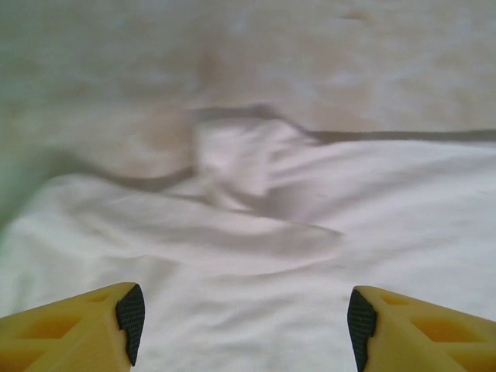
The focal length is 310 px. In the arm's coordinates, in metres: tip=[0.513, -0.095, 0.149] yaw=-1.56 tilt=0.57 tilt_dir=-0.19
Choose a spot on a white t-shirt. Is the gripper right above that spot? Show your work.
White t-shirt: at (326, 232)
Spot straight below the gripper: (221, 253)
Offset right in the picture: about 0.079 m
Offset up in the picture: about 0.015 m
Picture right, in the arm's axes = (cos(yaw), sin(yaw)) = (cos(-1.56), sin(-1.56)) = (0.011, -1.000)
Picture up, in the arm's axes = (-sin(yaw), cos(yaw)) = (1.000, 0.011)
Move = offset right * picture right + offset up * picture up = 0.079 * (0.011, -1.000) + 0.015 * (1.000, 0.011) = (0.016, -0.079) m
Goal = tip + move = (0.513, -0.095) + (0.016, -0.079) = (0.529, -0.174) m
Length of the move = sqrt(0.016^2 + (-0.079)^2) = 0.081 m
Lined up (within 0.02 m)? 0.081 >= 0.02, so no
